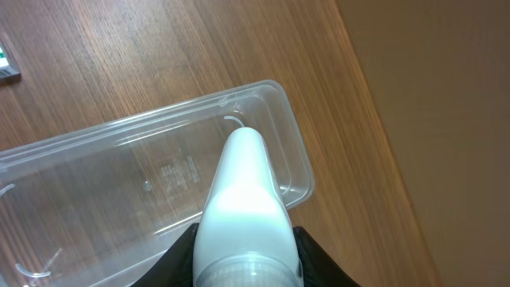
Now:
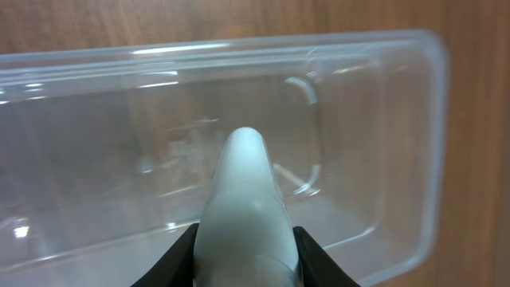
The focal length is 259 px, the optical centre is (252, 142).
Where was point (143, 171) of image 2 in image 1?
[146, 189]
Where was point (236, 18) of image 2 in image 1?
[186, 90]
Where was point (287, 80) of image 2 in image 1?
[224, 118]
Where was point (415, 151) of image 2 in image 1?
[324, 145]
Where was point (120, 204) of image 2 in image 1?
[135, 213]
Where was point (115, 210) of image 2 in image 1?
[133, 218]
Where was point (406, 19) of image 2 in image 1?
[289, 68]
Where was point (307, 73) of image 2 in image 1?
[234, 111]
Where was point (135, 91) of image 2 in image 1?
[135, 141]
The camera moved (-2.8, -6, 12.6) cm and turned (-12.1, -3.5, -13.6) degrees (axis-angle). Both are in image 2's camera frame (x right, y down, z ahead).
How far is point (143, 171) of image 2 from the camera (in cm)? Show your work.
Same point in image 1: (146, 189)
Lens distortion: small
With the camera's turn undone = (146, 189) rotated by (12.1, 3.5, 13.6) degrees = (163, 110)
Disparity in y = 110 - 171 = -61 px
Pixels from centre = 110 - 142 = -32 px
Depth = (focal length · move down - pixels from centre · move ahead) / disparity = (259 · (-6) - (-32) · 12.6) / (-61) = (-1554 - (-403.2)) / (-61) = -1150.8 / (-61) = 18.9 cm
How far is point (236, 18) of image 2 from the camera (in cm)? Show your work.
Same point in image 1: (186, 90)
Lens distortion: small
With the camera's turn undone = (186, 90) rotated by (12.1, 3.5, 13.6) degrees = (220, 18)
Disparity in x = 220 - 236 = -16 px
Pixels from centre = 220 - 252 = -32 px
Depth = (focal length · move right - pixels from centre · move ahead) / disparity = (259 · (-2.8) - (-32) · 12.6) / (-16) = (-725.2 - (-403.2)) / (-16) = -322 / (-16) = 20.1 cm
